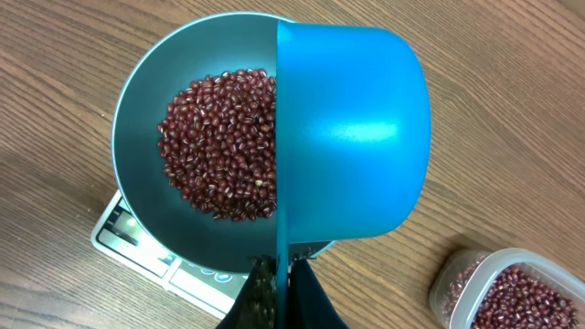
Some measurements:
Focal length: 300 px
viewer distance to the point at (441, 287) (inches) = 11.7
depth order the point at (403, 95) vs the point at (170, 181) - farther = point at (170, 181)
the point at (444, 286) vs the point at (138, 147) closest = point at (138, 147)
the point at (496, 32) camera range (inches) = 12.6
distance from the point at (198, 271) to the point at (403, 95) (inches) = 9.5
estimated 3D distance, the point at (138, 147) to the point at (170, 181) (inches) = 1.4
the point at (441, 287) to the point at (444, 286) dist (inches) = 0.3
